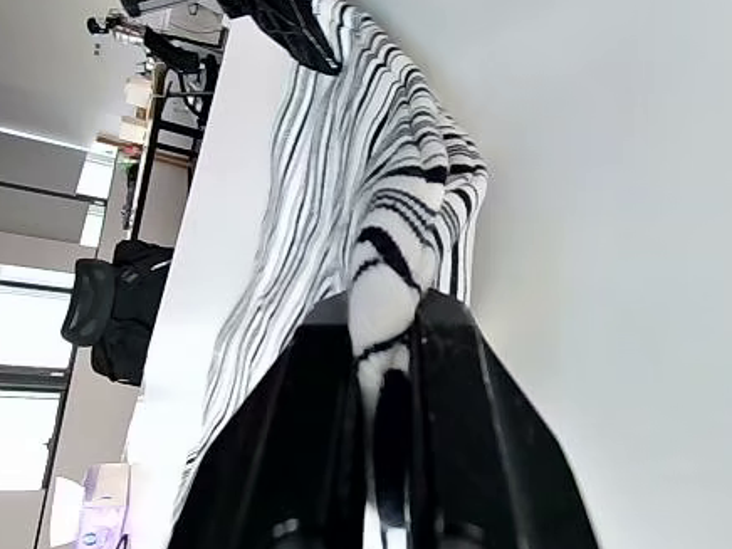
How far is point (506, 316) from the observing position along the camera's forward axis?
133 mm

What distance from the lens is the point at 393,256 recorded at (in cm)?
9.0

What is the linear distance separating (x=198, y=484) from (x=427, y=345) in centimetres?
3.2

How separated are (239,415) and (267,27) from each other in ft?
0.90

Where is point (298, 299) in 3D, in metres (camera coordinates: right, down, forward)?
(-0.033, 0.013, 0.254)

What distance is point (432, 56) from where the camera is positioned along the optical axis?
0.650 feet

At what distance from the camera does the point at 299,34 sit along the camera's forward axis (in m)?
0.27

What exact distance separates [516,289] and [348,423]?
0.08 meters

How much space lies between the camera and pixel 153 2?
11.56 inches

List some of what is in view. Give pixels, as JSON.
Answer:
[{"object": "striped cloth", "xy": [370, 192]}]

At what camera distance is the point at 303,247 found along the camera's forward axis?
260 mm

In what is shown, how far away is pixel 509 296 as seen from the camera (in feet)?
0.44

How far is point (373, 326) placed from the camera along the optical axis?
0.236 feet

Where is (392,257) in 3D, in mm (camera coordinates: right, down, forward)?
(5, -3, 89)
